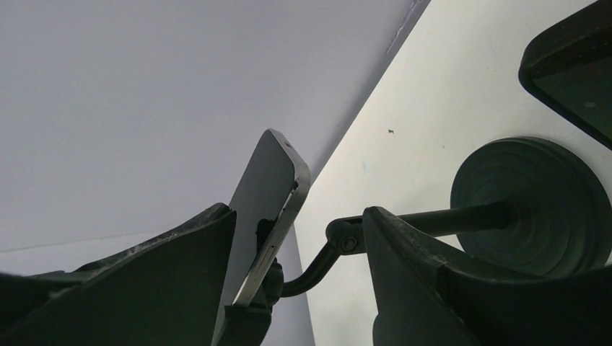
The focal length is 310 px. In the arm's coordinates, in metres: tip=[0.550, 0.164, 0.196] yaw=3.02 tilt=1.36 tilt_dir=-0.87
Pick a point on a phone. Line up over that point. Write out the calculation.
Phone: pixel (273, 189)
Going straight down, the gripper lands at: (298, 209)
Gap right in the picture ≈ 0.004 m
Gap up in the picture ≈ 0.011 m
Picture right, in the arm's axes = (cos(yaw), sin(yaw)) = (cos(3.02), sin(3.02)) = (-0.993, 0.121)
Picture up, in the arm's axes = (-sin(yaw), cos(yaw)) = (-0.121, -0.993)
Move = gap right · picture right + gap up · picture up = 0.004 · (-0.993, 0.121) + 0.011 · (-0.121, -0.993) = (-0.005, -0.010) m
Goal = tip + move = (0.550, 0.164) + (-0.005, -0.010) = (0.545, 0.154) m
Distance to move = √((-0.005)² + (-0.010)²) = 0.011 m
Lined up before moving (within 0.02 m)? 0.011 < 0.02, so yes
